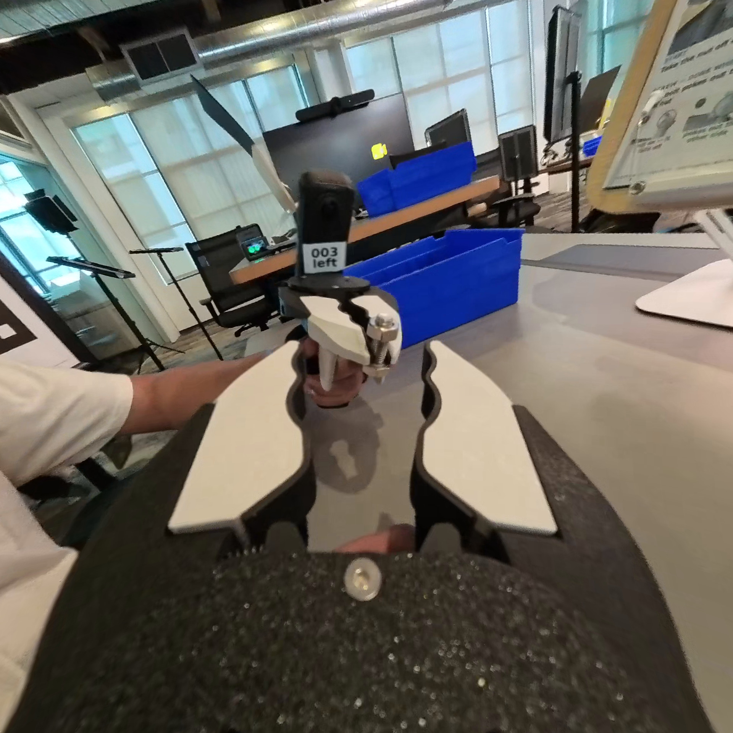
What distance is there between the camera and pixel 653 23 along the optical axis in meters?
0.29

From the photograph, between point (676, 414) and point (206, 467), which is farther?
point (676, 414)

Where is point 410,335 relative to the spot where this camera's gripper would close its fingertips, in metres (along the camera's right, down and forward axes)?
(0.063, -0.035, 0.294)

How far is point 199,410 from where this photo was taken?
8.8 cm

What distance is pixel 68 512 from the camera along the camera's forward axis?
1.48 m

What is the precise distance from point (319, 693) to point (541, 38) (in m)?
7.39

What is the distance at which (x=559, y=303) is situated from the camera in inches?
16.76

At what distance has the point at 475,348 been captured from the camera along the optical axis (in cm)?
39.0

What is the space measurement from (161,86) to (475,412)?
495.7cm

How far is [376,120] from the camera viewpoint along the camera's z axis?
3.50 m

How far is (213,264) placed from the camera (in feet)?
7.72

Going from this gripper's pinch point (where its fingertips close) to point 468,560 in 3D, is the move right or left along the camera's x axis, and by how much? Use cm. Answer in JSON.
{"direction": "right", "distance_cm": 1.8}

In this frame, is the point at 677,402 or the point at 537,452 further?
the point at 677,402

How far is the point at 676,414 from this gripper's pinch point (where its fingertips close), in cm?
24.5

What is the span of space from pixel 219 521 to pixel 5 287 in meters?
0.75

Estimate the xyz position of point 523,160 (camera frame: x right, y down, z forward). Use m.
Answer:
(1.088, -1.433, 2.135)

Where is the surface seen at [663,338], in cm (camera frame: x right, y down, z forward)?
(28.9, -2.7, 30.0)

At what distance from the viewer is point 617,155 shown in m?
0.32

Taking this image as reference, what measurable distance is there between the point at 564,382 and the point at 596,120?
11.645ft

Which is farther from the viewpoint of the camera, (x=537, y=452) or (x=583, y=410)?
(x=583, y=410)

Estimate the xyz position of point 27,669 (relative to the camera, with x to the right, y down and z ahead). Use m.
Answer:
(-0.258, 0.230, 0.234)

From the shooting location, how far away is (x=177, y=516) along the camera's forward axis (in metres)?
0.06

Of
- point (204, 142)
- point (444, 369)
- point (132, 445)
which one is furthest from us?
point (204, 142)

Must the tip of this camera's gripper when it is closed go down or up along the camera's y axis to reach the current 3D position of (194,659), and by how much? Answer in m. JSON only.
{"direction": "down", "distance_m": 0.049}

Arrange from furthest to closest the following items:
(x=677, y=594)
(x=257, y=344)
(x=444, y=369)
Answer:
(x=257, y=344) > (x=677, y=594) > (x=444, y=369)

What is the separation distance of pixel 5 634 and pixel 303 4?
548.9 centimetres

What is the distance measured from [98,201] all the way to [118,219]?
0.25m
